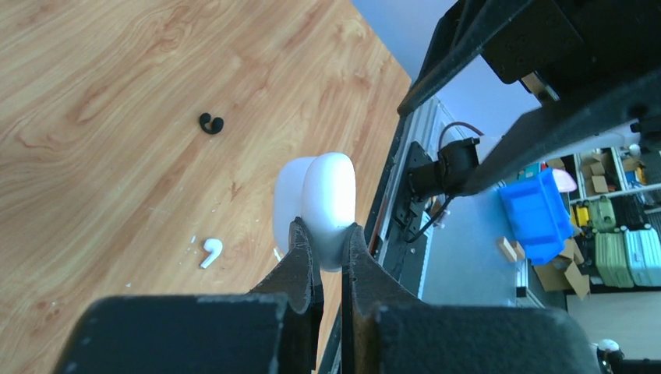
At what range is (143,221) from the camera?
1.042 ft

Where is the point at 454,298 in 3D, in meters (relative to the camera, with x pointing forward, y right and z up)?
(0.650, 0.227, -0.208)

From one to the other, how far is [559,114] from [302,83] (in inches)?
15.99

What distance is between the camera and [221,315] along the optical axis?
3.3 cm

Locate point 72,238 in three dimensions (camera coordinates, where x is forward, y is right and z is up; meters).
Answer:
(0.278, -0.220, -0.040)

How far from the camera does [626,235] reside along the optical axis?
10.929 ft

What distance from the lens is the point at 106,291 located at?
0.931 ft

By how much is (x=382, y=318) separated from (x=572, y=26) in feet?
0.644

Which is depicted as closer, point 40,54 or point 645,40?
point 645,40

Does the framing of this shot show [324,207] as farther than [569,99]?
No

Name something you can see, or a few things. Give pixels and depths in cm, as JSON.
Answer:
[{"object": "case", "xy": [326, 190], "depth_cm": 13.8}]

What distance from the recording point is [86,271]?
27.8 centimetres

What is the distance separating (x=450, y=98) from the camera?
0.847 m

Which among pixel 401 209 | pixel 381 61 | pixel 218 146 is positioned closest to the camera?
pixel 218 146

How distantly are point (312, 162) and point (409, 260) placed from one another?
476 mm

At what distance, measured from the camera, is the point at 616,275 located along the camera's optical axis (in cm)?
327.6

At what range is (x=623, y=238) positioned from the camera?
333.7 centimetres

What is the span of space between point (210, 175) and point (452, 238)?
52.2cm
